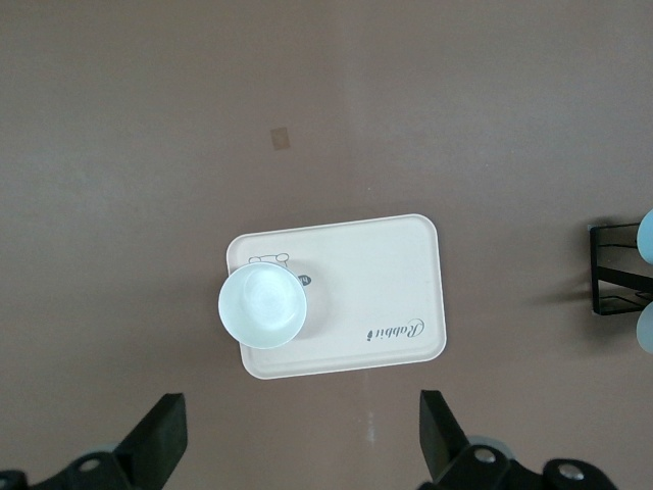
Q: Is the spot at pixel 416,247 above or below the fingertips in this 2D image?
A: above
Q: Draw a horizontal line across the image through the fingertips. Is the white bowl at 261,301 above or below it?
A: above
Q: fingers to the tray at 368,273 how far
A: 422 millimetres
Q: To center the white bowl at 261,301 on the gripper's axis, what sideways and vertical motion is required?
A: 89 millimetres to the left and 49 millimetres down
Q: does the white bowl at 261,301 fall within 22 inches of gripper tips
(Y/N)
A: Y
